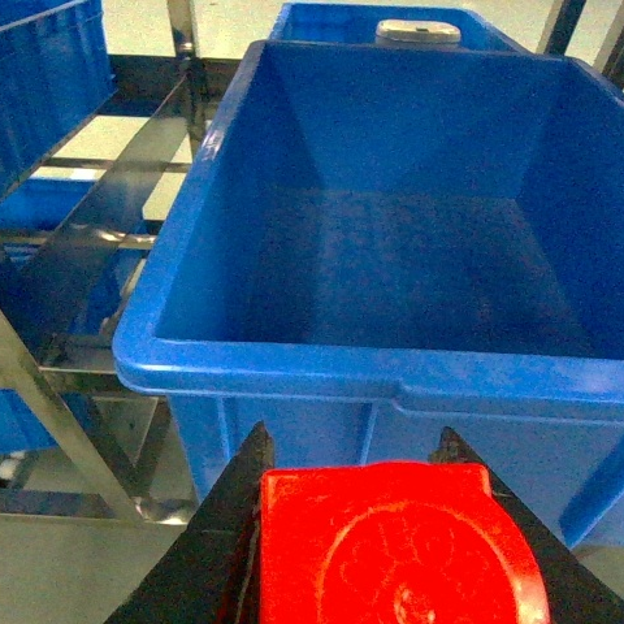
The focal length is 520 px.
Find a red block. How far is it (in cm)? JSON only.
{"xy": [403, 542], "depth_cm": 6.1}
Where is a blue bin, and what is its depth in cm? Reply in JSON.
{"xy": [302, 22], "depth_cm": 90.2}
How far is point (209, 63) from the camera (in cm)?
97.0
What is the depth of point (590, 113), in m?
0.499
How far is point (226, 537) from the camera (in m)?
0.064
